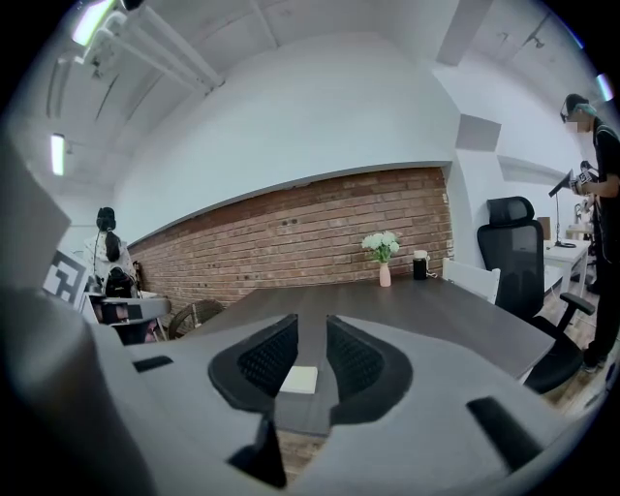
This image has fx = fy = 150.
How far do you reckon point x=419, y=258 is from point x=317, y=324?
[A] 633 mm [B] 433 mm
A
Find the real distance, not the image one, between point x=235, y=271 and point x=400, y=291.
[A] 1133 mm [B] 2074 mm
A
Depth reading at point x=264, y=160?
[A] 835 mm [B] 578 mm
A
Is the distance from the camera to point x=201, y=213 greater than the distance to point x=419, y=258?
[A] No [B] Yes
B
